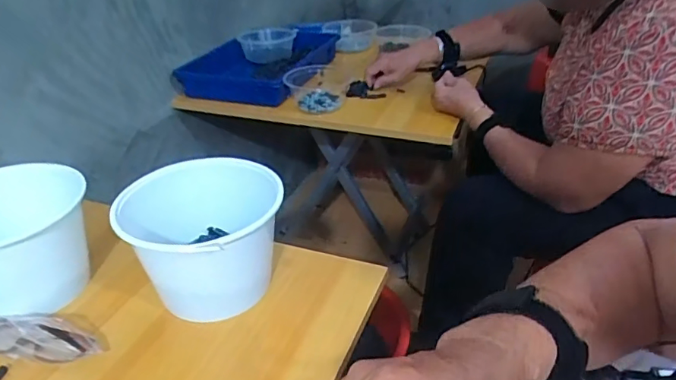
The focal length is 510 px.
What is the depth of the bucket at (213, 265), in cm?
54.6
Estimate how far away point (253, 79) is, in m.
1.07
